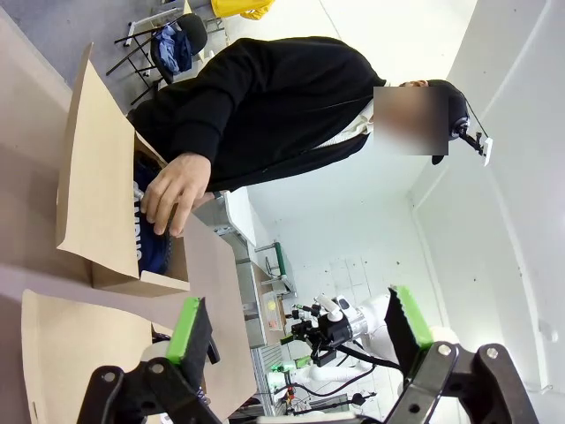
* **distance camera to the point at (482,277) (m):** 2.31
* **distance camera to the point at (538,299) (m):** 1.58
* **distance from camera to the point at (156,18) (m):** 2.19
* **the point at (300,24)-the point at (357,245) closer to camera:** point at (300,24)
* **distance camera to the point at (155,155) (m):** 0.54
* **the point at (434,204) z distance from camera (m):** 3.12
